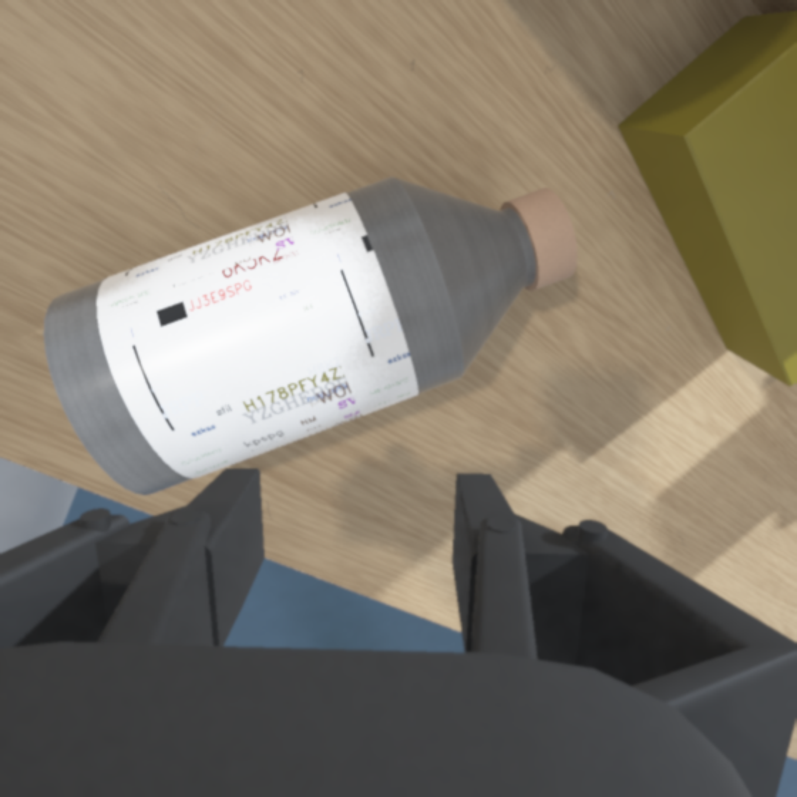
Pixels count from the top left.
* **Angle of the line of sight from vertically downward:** 33°
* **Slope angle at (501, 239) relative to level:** 47°
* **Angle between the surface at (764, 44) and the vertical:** 0°
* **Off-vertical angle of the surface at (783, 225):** 90°
